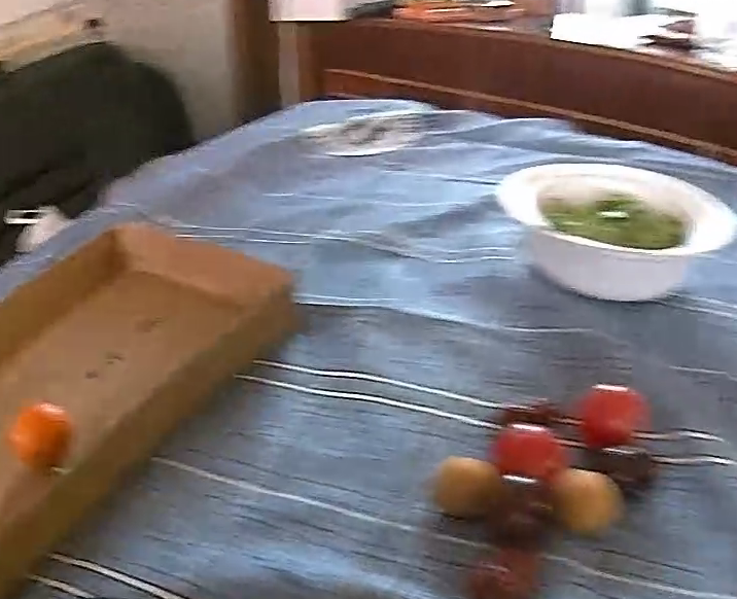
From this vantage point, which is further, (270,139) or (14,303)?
(270,139)

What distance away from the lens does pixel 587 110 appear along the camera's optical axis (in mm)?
863

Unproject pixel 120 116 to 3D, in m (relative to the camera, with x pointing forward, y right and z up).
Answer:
(1.292, -0.555, 0.418)

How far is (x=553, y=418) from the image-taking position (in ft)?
0.929

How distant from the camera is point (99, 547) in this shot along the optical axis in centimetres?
26.2

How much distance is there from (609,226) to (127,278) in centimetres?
35.4

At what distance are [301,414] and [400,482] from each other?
72 mm

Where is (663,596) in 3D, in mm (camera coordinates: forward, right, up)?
(206, 112, -113)

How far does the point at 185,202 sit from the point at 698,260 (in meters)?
0.438

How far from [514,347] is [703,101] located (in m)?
0.604

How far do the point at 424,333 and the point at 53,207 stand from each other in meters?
1.095

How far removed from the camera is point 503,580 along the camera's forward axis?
0.695 feet

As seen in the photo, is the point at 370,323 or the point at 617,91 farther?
the point at 617,91

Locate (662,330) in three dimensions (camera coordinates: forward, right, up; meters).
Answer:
(0.357, 0.177, -0.015)

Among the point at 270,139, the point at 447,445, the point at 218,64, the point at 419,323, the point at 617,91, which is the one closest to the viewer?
the point at 447,445

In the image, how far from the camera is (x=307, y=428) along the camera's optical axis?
0.314 meters

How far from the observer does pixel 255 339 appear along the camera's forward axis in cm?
36.1

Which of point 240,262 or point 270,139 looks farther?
point 270,139

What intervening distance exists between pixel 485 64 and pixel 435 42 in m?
0.105

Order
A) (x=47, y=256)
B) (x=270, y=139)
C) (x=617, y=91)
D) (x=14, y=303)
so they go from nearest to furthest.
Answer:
(x=14, y=303) → (x=47, y=256) → (x=270, y=139) → (x=617, y=91)

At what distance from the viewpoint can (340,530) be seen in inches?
10.11

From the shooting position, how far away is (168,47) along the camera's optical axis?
1546mm

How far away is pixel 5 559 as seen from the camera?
238 mm
